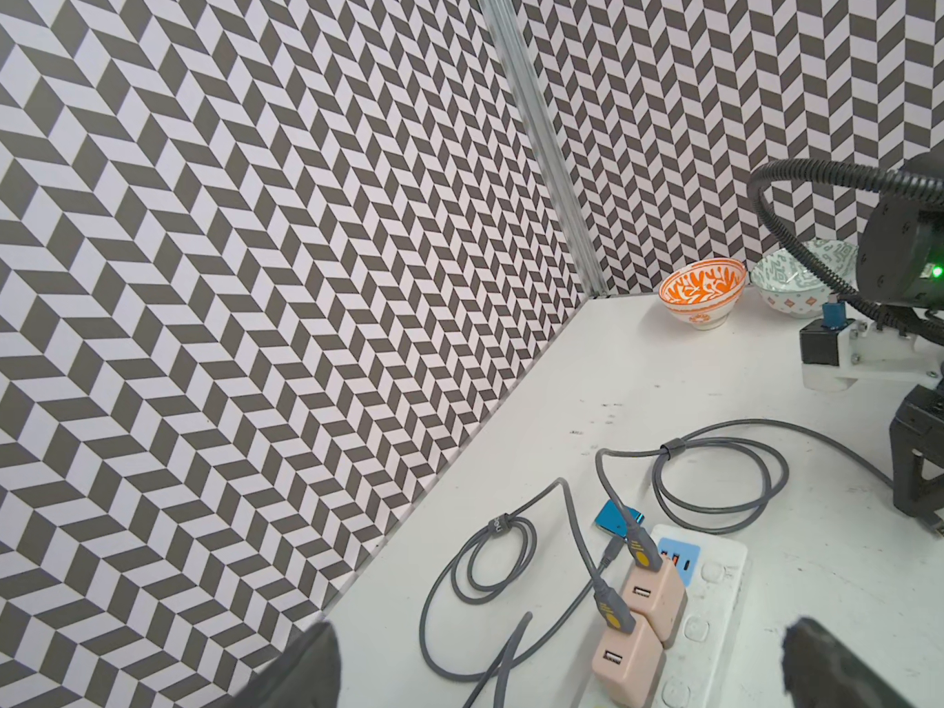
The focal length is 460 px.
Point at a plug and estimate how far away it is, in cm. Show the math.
Location: (630, 653)
Opposite edges: (595, 652), (660, 676)
Apparent size = √((660 − 595)² + (676 − 652)²) = 69 px
Actual size ≈ 4.5 cm
Depth = focal length × actual size ÷ apparent size = 460 × 4.5 ÷ 69 = 30.0 cm
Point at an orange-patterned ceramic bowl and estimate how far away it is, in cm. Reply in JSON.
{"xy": [703, 289], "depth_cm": 64.1}
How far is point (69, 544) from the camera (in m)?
0.366
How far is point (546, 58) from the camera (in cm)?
67.8
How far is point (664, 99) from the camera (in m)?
0.631
